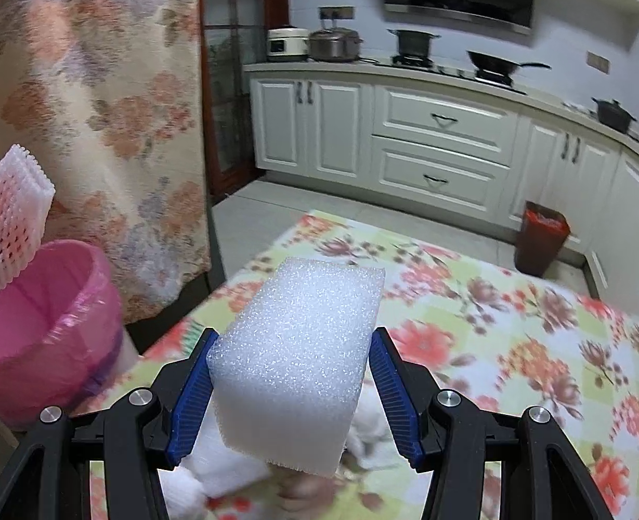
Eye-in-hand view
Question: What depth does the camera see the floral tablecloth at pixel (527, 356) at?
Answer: 30 centimetres

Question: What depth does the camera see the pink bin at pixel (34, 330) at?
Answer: 35 centimetres

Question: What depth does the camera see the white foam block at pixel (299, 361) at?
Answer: 10 centimetres

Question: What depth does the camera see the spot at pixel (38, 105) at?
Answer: 25 centimetres

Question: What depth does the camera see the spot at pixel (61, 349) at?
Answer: 22 centimetres

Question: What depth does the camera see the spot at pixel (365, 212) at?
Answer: 175 centimetres

